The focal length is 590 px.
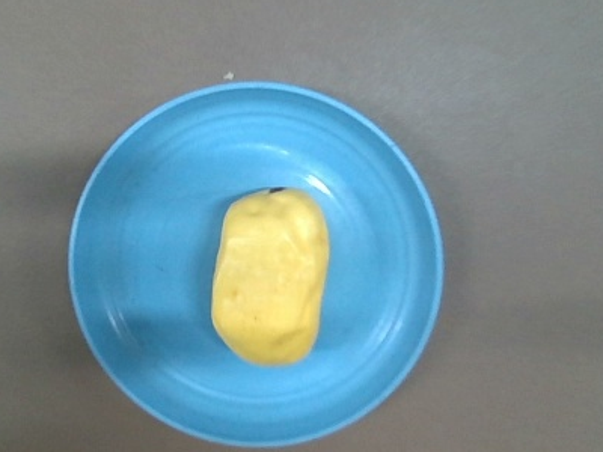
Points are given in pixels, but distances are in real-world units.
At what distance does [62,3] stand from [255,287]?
183mm

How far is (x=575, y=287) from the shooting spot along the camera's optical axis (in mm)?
335

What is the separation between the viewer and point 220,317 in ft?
0.93

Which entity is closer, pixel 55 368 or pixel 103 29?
pixel 103 29

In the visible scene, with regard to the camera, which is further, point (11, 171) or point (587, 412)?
point (587, 412)

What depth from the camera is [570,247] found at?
1.089ft

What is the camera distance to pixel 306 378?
1.083 feet

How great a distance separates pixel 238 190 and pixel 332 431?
0.14m

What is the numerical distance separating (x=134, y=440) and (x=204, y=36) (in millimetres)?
240

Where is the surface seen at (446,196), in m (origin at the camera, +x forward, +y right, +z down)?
(0.329, 0.079, -0.016)

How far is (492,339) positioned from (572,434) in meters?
0.08

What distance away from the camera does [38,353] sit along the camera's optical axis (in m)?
0.34

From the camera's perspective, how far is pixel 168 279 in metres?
0.33

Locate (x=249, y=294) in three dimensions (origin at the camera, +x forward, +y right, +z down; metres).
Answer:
(0.280, -0.025, 0.033)

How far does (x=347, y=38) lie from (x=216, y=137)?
0.09 metres

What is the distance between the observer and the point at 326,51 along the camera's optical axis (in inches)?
12.48

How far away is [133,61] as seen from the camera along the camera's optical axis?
0.32 m

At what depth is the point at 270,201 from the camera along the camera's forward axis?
0.954ft

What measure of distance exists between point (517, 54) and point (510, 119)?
0.108 feet

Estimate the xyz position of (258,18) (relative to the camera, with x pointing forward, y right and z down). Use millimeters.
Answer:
(314, -23, -108)
